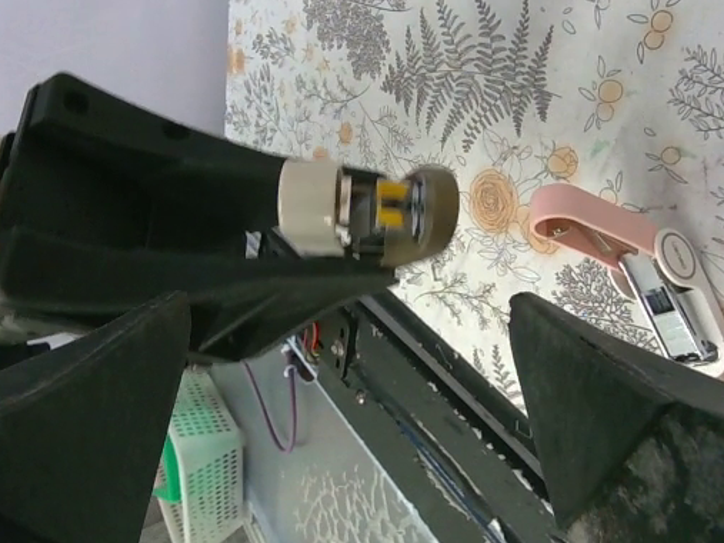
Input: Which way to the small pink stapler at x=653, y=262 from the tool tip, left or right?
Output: right
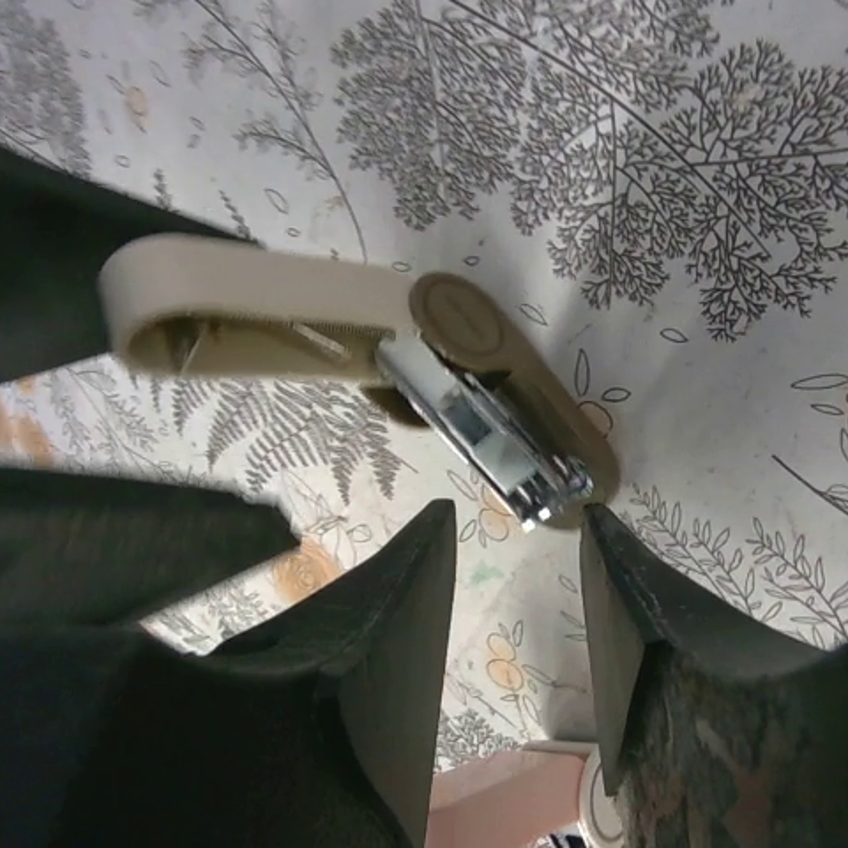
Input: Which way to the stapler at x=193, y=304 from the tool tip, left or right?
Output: left
